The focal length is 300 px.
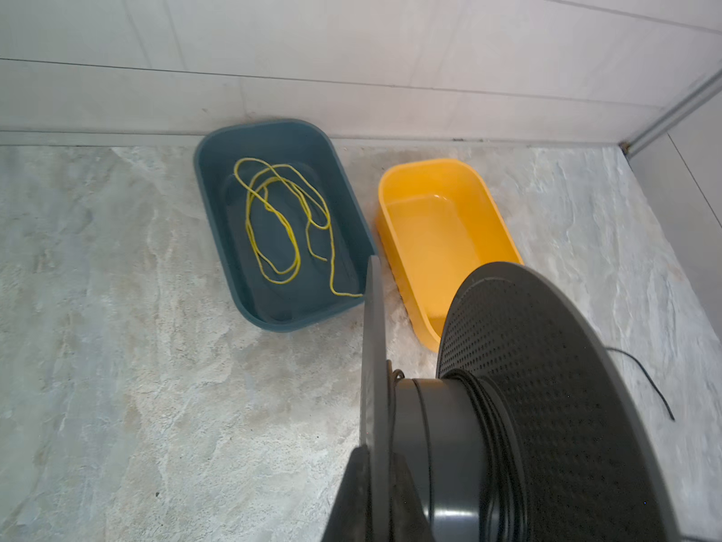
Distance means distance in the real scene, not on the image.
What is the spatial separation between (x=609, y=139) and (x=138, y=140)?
880 mm

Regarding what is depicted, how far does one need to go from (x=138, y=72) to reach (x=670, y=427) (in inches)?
33.44

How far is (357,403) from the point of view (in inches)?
13.84

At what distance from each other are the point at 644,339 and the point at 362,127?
56.6 centimetres

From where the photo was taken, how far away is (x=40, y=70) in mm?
361

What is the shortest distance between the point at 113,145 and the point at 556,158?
2.376ft

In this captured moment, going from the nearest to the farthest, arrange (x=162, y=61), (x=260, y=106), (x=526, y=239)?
(x=162, y=61) → (x=260, y=106) → (x=526, y=239)

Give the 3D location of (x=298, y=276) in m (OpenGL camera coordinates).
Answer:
(-0.079, -0.008, -0.388)

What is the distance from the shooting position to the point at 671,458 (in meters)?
0.407

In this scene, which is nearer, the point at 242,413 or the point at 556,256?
the point at 242,413

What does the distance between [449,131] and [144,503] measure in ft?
2.083

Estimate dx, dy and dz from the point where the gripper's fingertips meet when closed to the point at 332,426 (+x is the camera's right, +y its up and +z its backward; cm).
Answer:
(-3.4, -11.0, -24.6)

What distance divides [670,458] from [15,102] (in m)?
0.963

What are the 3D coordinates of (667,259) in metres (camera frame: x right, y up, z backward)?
(0.577, 0.019, -0.552)

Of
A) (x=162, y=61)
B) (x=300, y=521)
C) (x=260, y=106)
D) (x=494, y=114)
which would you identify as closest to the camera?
(x=300, y=521)

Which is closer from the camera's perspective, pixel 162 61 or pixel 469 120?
pixel 162 61

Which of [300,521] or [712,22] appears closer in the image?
[300,521]

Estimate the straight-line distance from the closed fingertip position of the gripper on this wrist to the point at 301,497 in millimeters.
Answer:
279

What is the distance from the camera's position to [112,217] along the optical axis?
14.82 inches

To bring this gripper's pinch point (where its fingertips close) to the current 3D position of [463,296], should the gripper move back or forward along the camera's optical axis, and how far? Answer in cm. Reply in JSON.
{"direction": "forward", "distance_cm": 7.5}

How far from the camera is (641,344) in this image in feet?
1.534

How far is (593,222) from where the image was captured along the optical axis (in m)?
0.545

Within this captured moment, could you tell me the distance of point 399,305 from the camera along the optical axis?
0.406 meters

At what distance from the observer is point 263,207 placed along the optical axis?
41.3 cm

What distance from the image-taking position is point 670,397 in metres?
0.443

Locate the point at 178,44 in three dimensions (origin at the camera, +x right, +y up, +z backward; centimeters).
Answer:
(-20.7, 23.9, -36.4)

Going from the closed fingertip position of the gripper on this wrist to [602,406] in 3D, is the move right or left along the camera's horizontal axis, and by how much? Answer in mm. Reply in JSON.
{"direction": "right", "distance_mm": 65}
